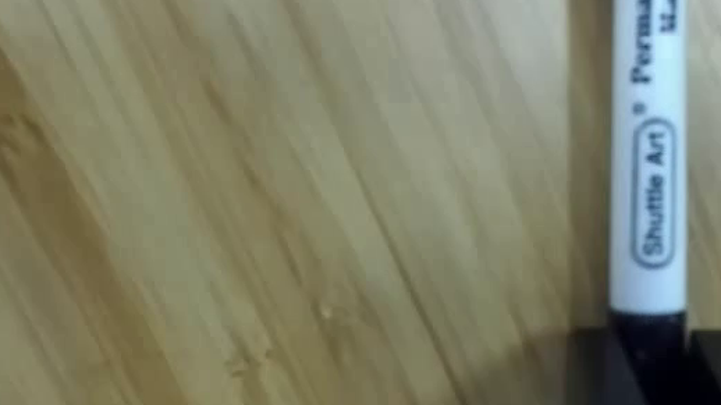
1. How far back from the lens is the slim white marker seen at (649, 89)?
15.9 cm
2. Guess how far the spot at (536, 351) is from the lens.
16.8 cm
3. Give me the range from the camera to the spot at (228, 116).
15.6 cm
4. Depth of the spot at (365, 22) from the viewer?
16.0 cm
